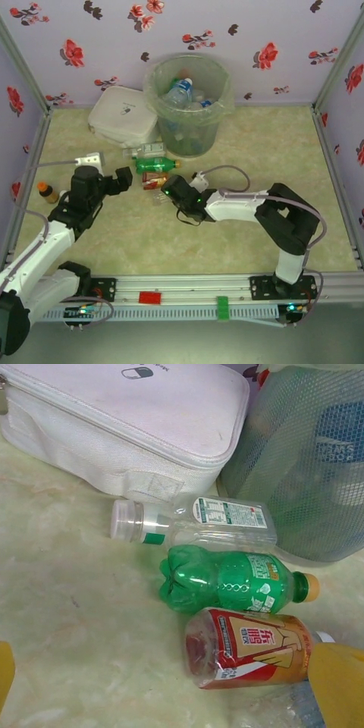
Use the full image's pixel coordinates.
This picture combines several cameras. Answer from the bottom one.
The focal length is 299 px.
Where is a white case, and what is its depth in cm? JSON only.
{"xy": [134, 417], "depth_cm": 27.3}
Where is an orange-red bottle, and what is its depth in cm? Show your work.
Pixel: (248, 648)
Edge pixels: (259, 612), (259, 685)
Apparent size = 685 - 612 = 73 px
Real size ≈ 5.7 cm
Depth = focal length · real size / apparent size = 299 · 5.7 / 73 = 23.3 cm
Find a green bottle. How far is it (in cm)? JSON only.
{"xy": [229, 580], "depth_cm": 25.2}
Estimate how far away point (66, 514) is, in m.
0.31
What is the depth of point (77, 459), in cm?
29.6
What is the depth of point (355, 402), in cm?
22.3
